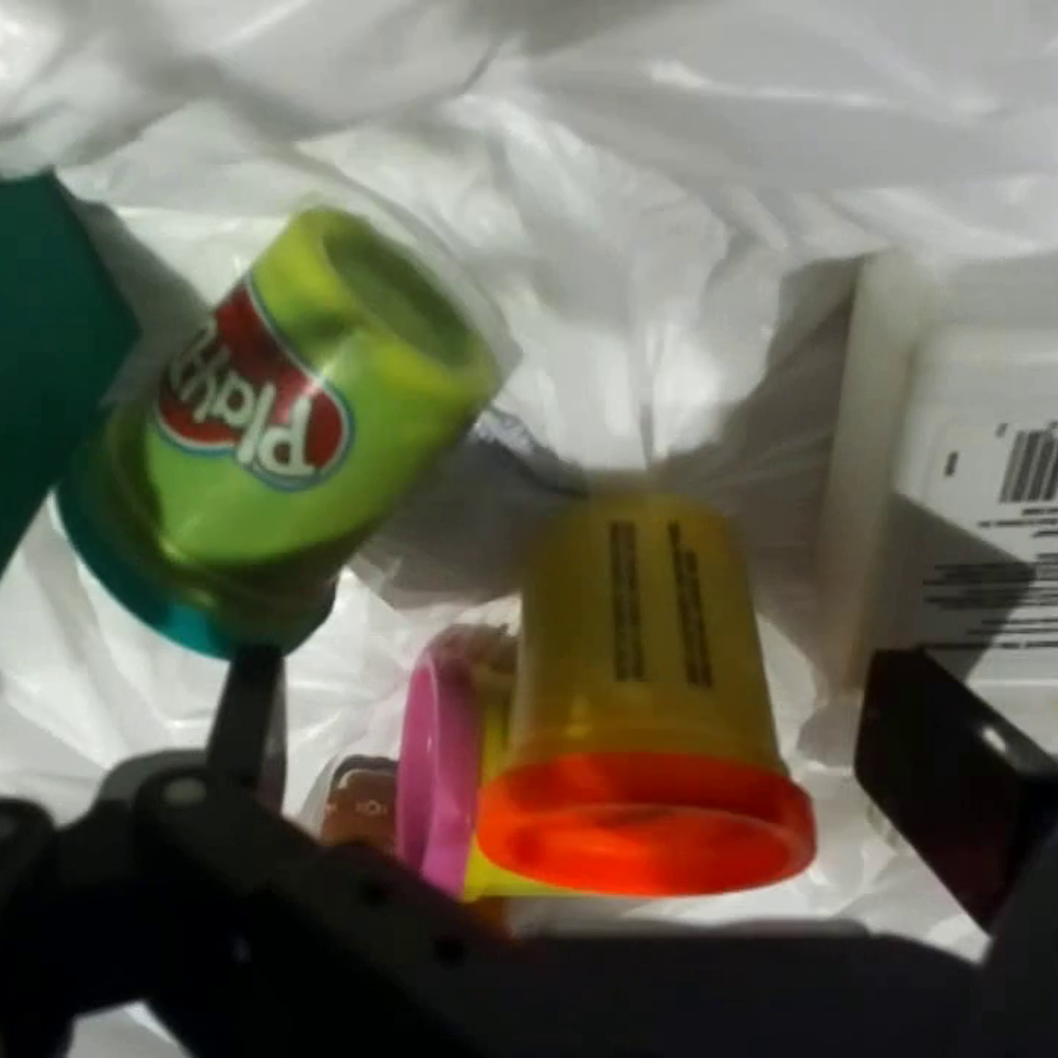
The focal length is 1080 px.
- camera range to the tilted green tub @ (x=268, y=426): 5.8 inches
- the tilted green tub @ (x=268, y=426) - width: 1.5 inches
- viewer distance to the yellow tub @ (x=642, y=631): 6.6 inches
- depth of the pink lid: 7.9 inches
